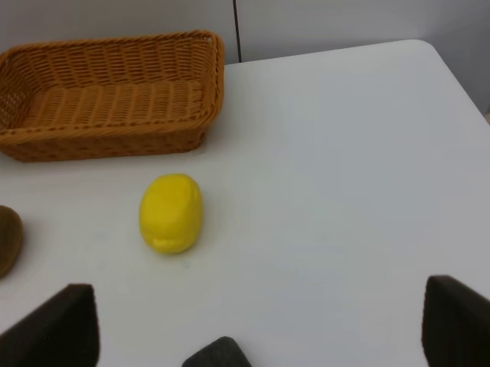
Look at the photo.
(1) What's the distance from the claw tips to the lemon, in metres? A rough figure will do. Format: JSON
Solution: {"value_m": 0.31}
